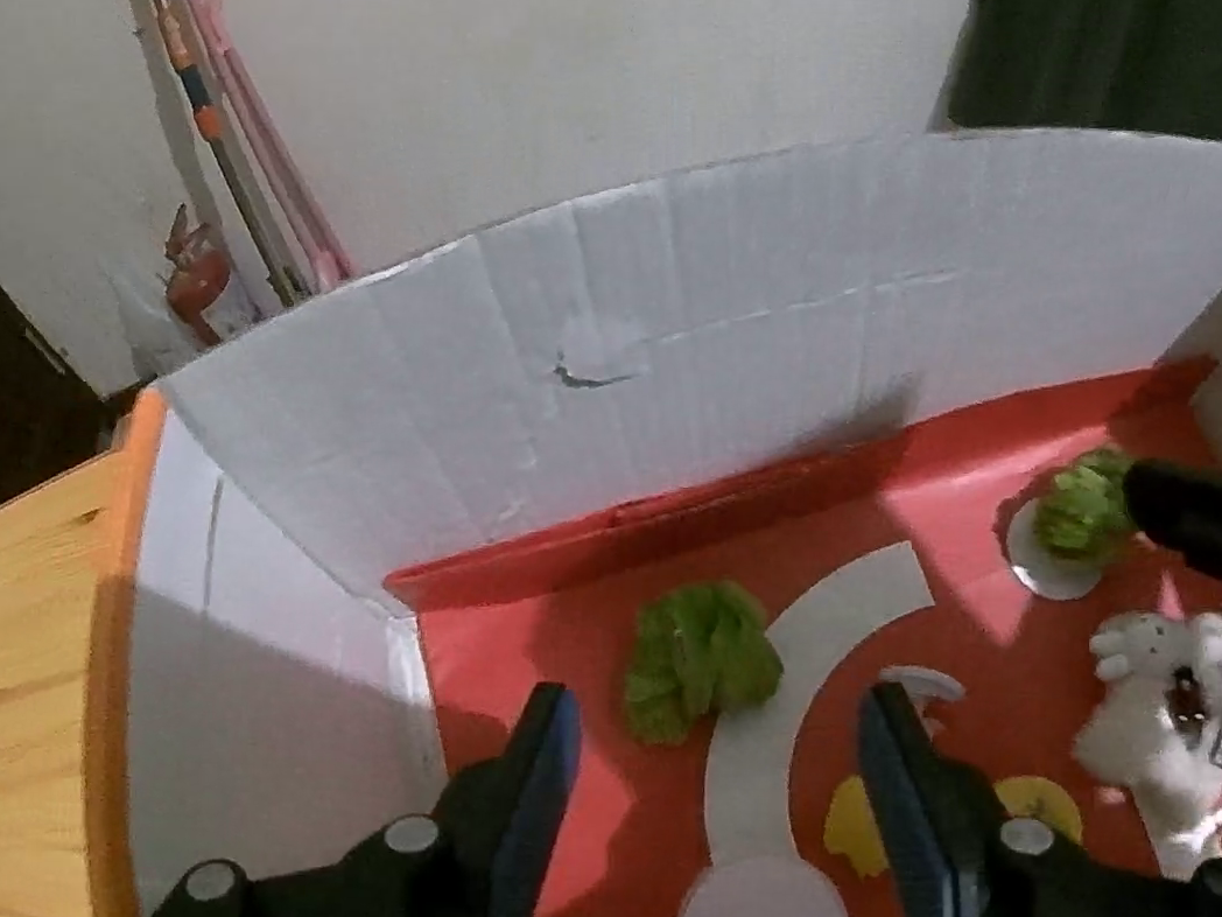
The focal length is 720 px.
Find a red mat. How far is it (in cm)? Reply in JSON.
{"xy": [971, 456], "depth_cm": 19.8}
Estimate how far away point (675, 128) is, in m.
1.048
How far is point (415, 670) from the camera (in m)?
0.178
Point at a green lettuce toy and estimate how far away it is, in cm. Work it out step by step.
Position in the image: (699, 662)
Opposite edges: (623, 693), (767, 624)
Span in the image = √((767 − 623)² + (693 − 624)²) = 160 px
True span ≈ 3.9 cm
Distance from the camera = focal length × true span ÷ span in the image = 720 × 3.9 ÷ 160 = 17.6 cm
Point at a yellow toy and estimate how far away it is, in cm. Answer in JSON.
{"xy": [849, 831], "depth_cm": 15.3}
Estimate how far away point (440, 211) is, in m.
1.062
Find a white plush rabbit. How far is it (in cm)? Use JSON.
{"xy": [1160, 700], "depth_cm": 15.8}
